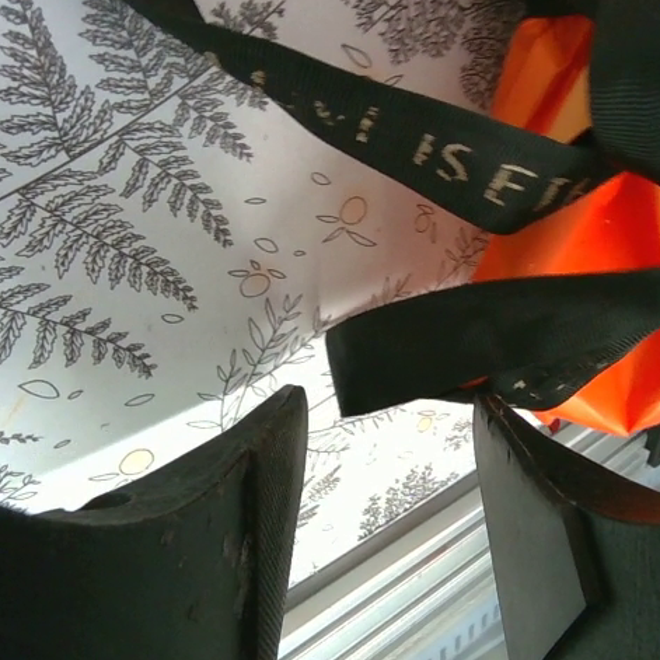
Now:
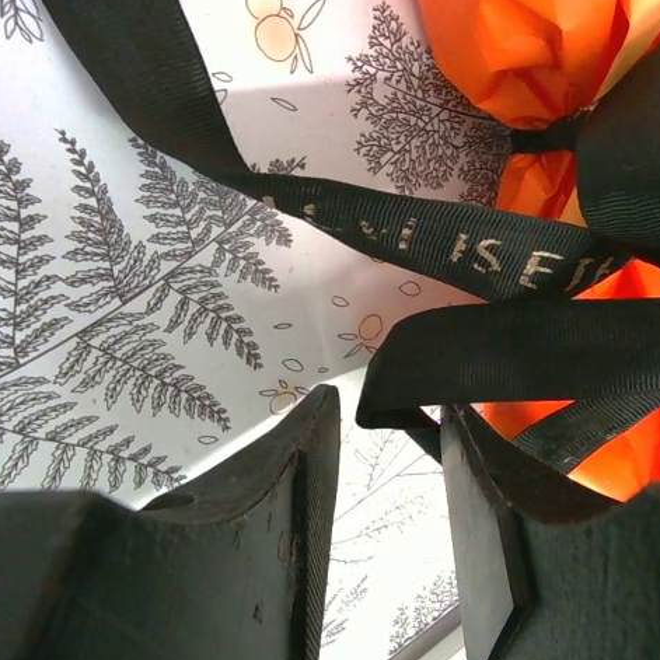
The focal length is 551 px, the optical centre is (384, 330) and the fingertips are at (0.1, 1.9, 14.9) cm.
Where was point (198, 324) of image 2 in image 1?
[159, 190]
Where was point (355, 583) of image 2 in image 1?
[327, 472]
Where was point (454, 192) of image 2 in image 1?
[455, 64]
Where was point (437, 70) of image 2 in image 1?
out of view
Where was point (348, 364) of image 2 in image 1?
[327, 248]
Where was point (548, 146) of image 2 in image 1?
[566, 8]
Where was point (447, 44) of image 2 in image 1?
out of view
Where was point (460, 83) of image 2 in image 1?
out of view
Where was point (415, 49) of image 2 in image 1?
out of view
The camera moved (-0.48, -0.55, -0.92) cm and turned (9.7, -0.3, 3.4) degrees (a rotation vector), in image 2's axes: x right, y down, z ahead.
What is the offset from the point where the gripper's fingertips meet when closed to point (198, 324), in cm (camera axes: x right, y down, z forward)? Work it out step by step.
In image 1: (159, 190)
Lens distortion: small
Without the rotation = (159, 190) rotated by (-9.7, 0.3, -3.4) degrees = (163, 299)
Parallax in x = 163 - 198 = -35 px
Pixels from centre = 163 - 384 = -221 px
Depth = (focal length * move right - pixels from centre * move ahead) / parallax = (551 * (-0.48) - (-221) * (-0.92)) / (-35) = (-264.48 - 203.32) / (-35) = -467.8 / (-35) = 13.4 cm
Right of the camera = (x - centre x) * depth / focal length = (198 - 384) * 13.4 / 551 = -4.5 cm
Down from the camera = (y - centre y) * depth / focal length = (324 - 330) * 13.4 / 551 = -0.1 cm
From the fingertips = (right, down, depth) - fingertips = (-4.5, -0.1, 13.4) - (0.1, 1.9, 14.9) = (-4.6, -2.0, -1.5) cm
Would the fingertips close on that exact spot? no
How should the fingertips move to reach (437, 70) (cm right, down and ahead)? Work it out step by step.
In image 1: out of view, so can't triangulate
Estimated depth ≈ 15.4 cm
Right of the camera = (x - centre x) * depth / focal length = (437 - 384) * 15.4 / 551 = 1.5 cm
Down from the camera = (y - centre y) * depth / focal length = (70 - 330) * 15.4 / 551 = -7.3 cm
From the fingertips = (right, down, depth) - fingertips = (1.5, -7.3, 15.4) - (0.1, 1.9, 14.9) = (1.4, -9.2, 0.5) cm
Would the fingertips close on that exact spot? no
